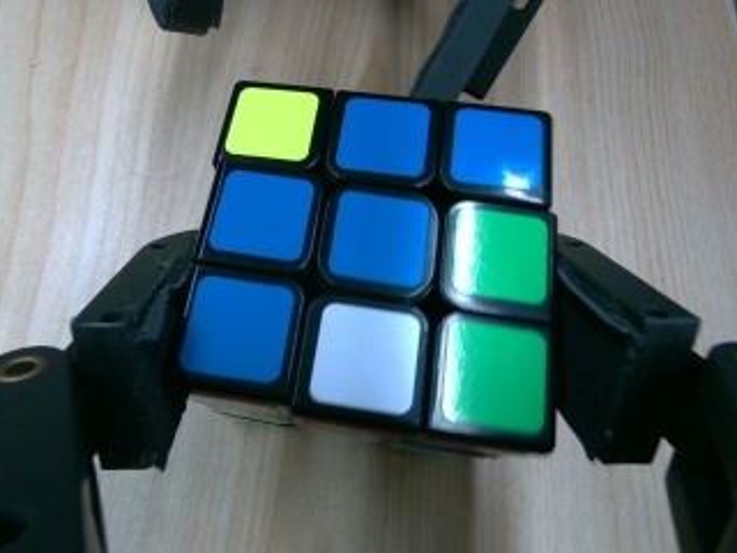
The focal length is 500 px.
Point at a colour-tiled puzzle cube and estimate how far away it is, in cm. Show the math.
Pixel: (369, 312)
Opposite edges: (200, 251), (550, 286)
Size in pixels = sqrt((550 - 200)^2 + (286 - 251)^2) = 352 px
Physical size ≈ 5.1 cm
Distance from the camera = focal length * physical size / size in pixels = 500 * 5.1 / 352 = 7.2 cm
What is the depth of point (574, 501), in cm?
11.6
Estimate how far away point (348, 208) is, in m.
0.075
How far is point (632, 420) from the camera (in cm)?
6.9
